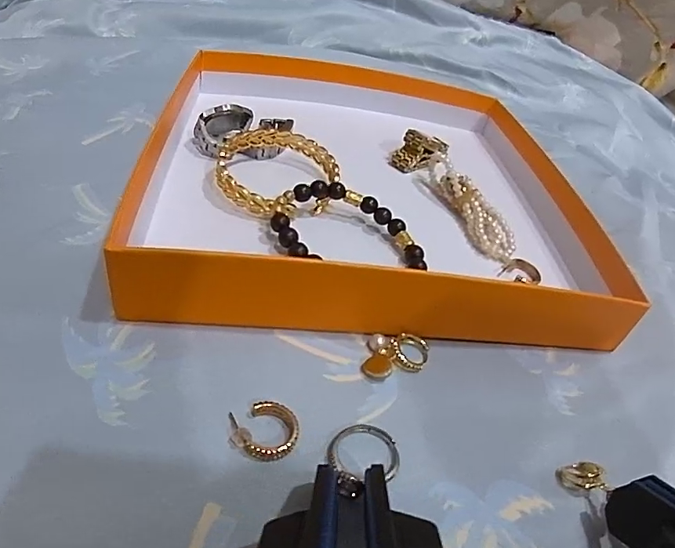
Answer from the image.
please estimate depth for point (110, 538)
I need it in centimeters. around 9.8 centimeters
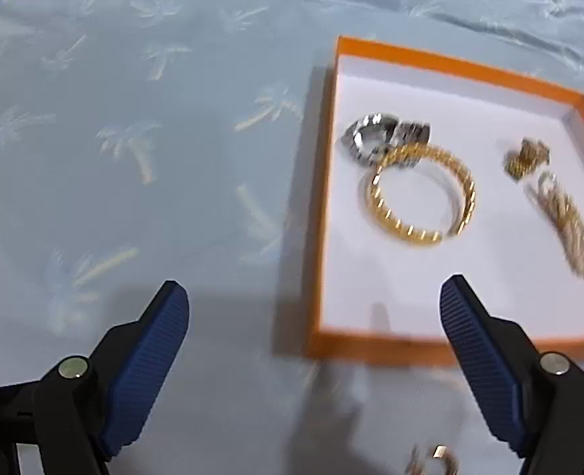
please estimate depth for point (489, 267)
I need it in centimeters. around 19.5 centimeters
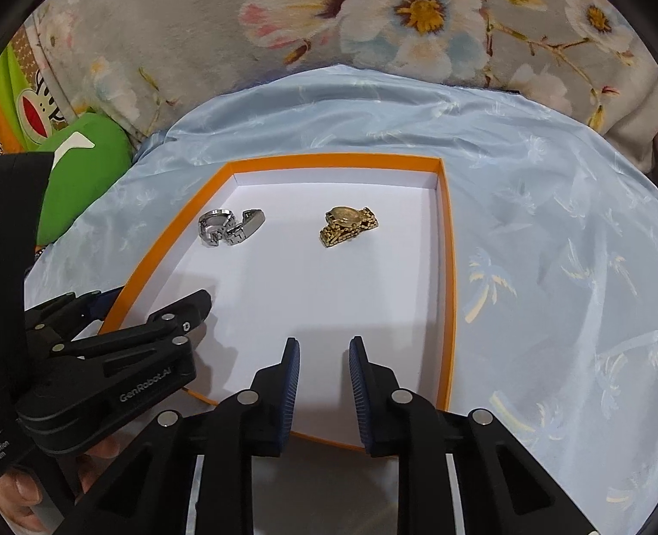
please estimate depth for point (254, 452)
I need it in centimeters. around 6.0 centimeters
